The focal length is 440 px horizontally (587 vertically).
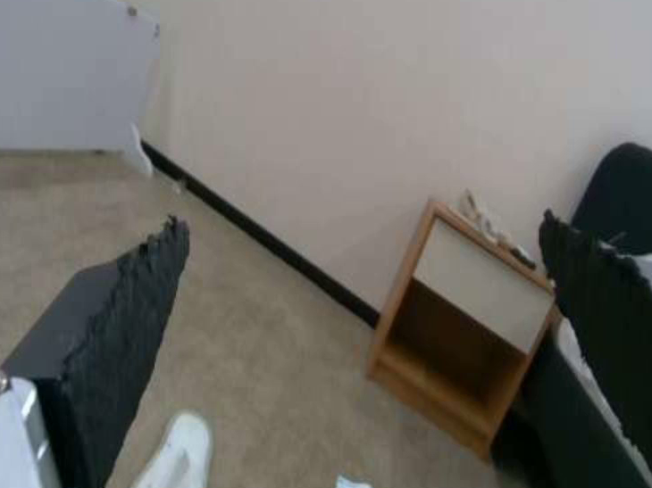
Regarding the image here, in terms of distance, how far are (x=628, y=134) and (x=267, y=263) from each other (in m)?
1.24

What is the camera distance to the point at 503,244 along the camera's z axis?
1.25 meters

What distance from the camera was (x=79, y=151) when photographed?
1.47m

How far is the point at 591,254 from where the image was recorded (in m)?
0.11

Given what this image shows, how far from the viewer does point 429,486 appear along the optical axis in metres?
1.05

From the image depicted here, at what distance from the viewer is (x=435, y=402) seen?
1.29m

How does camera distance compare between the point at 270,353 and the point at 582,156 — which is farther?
the point at 582,156

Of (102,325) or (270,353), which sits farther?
(270,353)

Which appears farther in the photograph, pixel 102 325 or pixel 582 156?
pixel 582 156

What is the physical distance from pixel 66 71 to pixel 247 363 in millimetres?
875

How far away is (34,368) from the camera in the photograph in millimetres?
70

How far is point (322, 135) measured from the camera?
1602 mm

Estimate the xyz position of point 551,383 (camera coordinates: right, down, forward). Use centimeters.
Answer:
(60.8, 28.1, 116.5)

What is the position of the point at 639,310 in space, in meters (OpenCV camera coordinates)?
(0.065, 0.010, 0.089)

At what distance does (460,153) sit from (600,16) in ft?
1.72

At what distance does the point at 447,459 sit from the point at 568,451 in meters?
0.30

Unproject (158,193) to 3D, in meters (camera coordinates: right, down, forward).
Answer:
(-0.601, -0.138, 1.571)

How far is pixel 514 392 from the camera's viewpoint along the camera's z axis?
1.24 m

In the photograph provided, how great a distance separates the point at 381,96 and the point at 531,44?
50.2 centimetres

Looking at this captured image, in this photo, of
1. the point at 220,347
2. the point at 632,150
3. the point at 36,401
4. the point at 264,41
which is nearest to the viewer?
the point at 36,401

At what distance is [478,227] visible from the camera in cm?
122.5

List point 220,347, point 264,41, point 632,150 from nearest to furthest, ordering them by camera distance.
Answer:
point 220,347 < point 632,150 < point 264,41

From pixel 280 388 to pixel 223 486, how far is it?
1.031 feet
